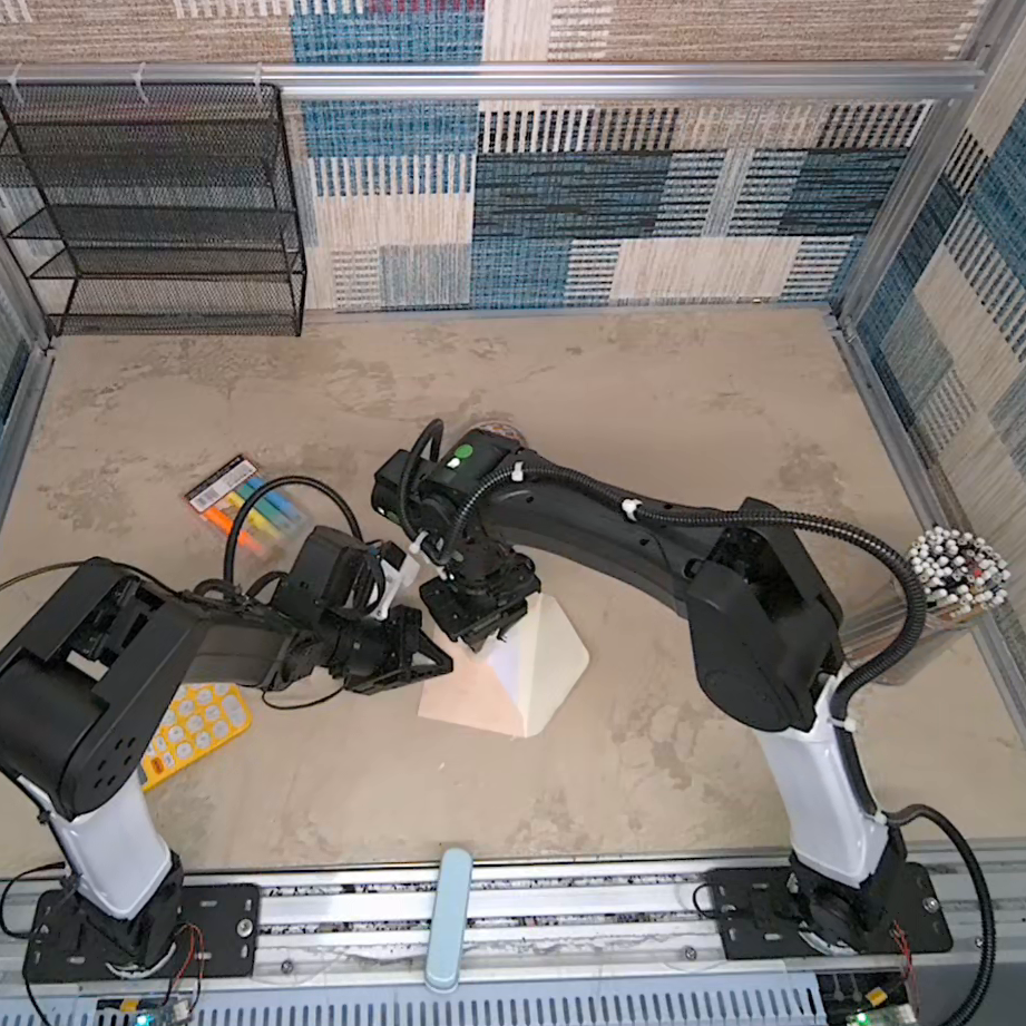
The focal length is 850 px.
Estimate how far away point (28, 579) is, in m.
0.484
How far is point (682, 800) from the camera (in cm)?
82.2
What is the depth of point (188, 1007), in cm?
71.1
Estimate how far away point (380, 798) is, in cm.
83.0
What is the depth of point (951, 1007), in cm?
70.6
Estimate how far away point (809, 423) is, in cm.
111.2
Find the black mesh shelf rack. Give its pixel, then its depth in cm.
(128, 208), 111.2 cm
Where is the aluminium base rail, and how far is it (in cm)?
(645, 934), 74.8 cm
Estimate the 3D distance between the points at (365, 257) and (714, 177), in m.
0.475
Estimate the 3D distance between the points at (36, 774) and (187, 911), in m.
0.374
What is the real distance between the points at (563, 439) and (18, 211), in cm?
76.7
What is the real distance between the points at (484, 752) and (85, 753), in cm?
49.0
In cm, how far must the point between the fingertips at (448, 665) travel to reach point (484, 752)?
9.3
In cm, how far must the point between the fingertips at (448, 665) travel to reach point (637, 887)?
26.6
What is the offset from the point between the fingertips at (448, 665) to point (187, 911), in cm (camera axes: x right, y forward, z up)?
-23.8, -14.4, -17.4
